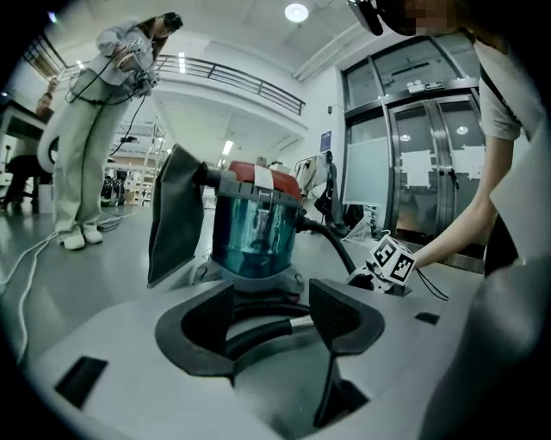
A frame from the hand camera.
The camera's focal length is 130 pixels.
From where the picture was taken, point x=181, y=281 is about 0.4 meters away.
Point x=211, y=121 and point x=264, y=178 are 4.0 meters apart.
As for point x=215, y=138 and point x=340, y=140, the farther away is point x=215, y=138.
In camera coordinates, point x=232, y=109 has a depth of 2.4 meters.
Relative to the camera, point x=331, y=103 sits at a depth of 2.4 meters.
